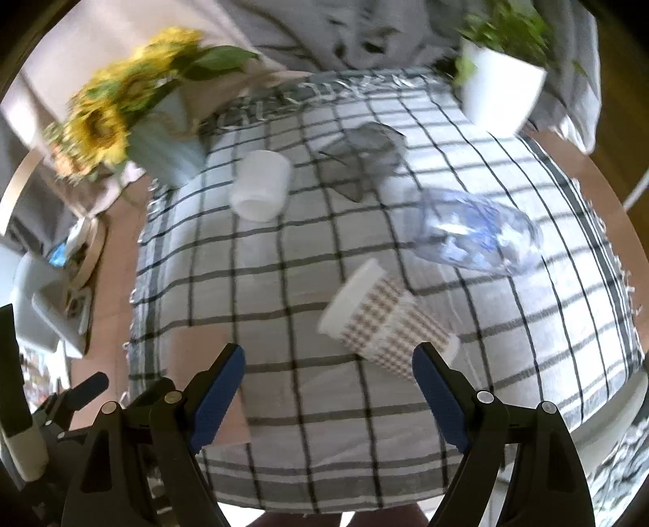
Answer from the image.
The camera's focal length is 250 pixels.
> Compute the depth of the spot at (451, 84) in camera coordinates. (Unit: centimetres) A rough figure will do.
roughly 34 centimetres
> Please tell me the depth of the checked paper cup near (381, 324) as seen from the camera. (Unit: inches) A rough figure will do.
roughly 6 inches
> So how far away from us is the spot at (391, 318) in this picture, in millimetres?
roughly 163 millimetres
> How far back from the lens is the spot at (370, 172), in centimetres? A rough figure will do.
roughly 28 centimetres
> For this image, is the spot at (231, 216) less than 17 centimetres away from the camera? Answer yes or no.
no
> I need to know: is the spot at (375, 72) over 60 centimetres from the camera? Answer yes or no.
no
